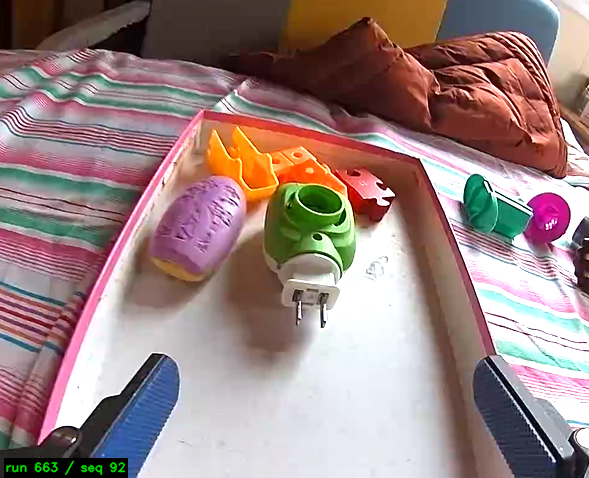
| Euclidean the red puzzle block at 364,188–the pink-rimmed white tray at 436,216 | 5.8 cm |
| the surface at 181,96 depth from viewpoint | 37.1 cm |
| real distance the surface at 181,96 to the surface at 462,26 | 83.3 cm |
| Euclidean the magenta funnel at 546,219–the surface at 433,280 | 19.6 cm |
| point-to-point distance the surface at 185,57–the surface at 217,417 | 98.3 cm |
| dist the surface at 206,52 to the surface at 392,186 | 81.0 cm |
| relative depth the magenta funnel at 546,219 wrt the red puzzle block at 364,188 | 5.3 cm |
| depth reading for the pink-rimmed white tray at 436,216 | 25.8 cm |
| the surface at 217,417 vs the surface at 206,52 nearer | the surface at 217,417 |
